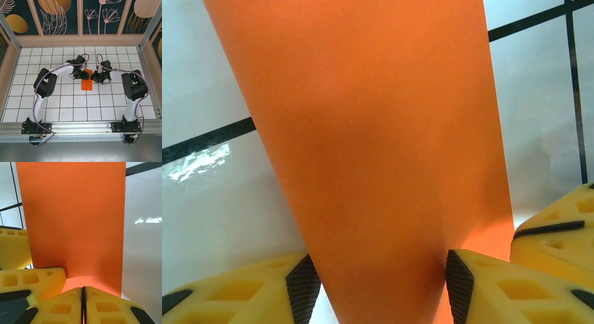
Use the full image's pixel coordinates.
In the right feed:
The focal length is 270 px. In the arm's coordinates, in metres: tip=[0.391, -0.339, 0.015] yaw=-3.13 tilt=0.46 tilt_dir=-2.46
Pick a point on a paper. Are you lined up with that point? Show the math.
Paper: at (372, 149)
Spot straight below the gripper: (380, 260)
Offset right in the picture ≈ -0.006 m
Offset up in the picture ≈ 0.041 m
Picture right, in the arm's axes = (cos(yaw), sin(yaw)) = (cos(-3.13), sin(-3.13)) = (-1.000, -0.012)
Picture up, in the arm's axes = (-sin(yaw), cos(yaw)) = (0.012, -1.000)
Move = offset right × picture right + offset up × picture up = -0.006 × (-1.000, -0.012) + 0.041 × (0.012, -1.000) = (0.006, -0.041) m
Goal = tip + move = (0.391, -0.339) + (0.006, -0.041) = (0.397, -0.380) m
Length of the move = √(0.006² + (-0.041)²) = 0.041 m
Lined up (within 0.02 m)? 0.041 ≥ 0.02, so no
